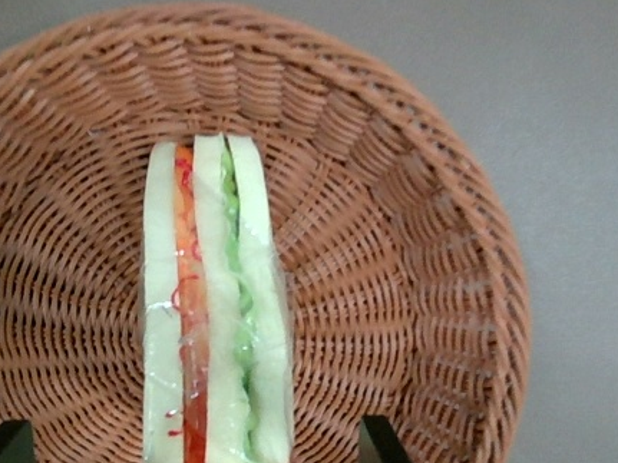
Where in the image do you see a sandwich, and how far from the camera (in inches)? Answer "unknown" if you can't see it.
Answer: (211, 341), 7 inches
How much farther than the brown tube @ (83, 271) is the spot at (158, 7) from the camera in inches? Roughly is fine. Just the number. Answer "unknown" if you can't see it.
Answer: unknown
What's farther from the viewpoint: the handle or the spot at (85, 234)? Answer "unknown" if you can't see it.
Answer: unknown
